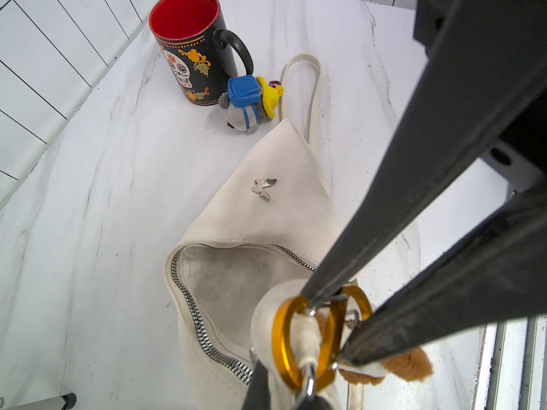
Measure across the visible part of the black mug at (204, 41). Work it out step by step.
True size ≈ 9.4 cm
Edges: (167, 62), (226, 30)
Apparent size = √((226 − 167)² + (62 − 30)²) = 67 px
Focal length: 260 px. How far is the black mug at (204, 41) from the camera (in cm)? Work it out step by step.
Depth = focal length × true size / apparent size = 260 × 9.4 / 67 = 36.5 cm
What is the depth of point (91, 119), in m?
0.44
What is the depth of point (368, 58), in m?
0.44
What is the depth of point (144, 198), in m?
0.38
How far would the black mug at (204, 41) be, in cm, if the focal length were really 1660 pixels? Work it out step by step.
Depth = focal length × true size / apparent size = 1660 × 9.4 / 67 = 232.9 cm
